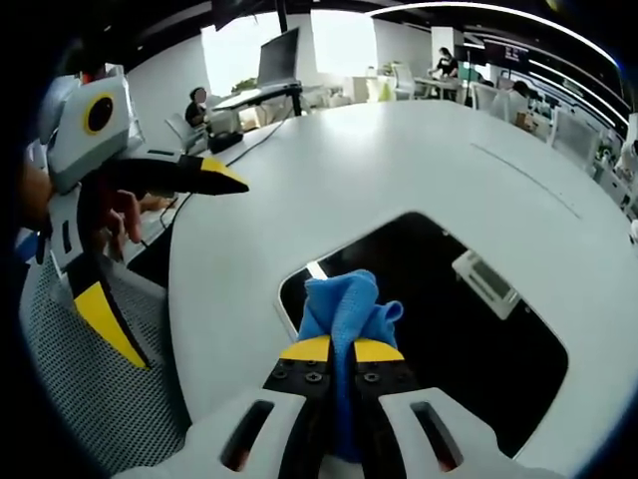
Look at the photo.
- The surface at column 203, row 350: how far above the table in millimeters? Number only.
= 0
